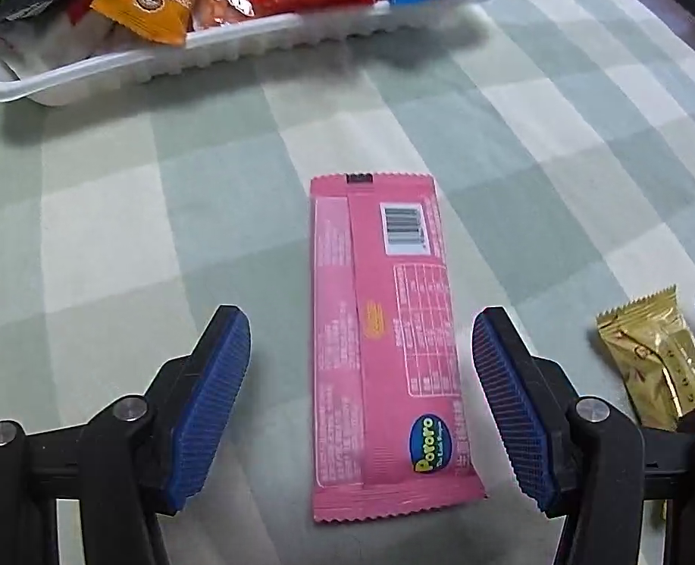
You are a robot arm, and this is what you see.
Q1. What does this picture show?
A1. A black gripper with blue ridged pads is positioned around a flat pink packet on a checked tablecloth.

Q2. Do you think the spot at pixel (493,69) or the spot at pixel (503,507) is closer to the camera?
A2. the spot at pixel (503,507)

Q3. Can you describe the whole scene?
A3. A pink wrapper with a barcode and printed text lies on a green and white checked cloth, between two black gripper fingers with blue pads. A shiny gold wrapper sits at the right edge. At the top left, part of a white tray holds several colourful packets.

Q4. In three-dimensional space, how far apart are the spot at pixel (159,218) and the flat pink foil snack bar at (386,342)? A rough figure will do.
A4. about 10 centimeters

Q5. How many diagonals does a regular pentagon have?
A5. A regular pentagon has five diagonals.

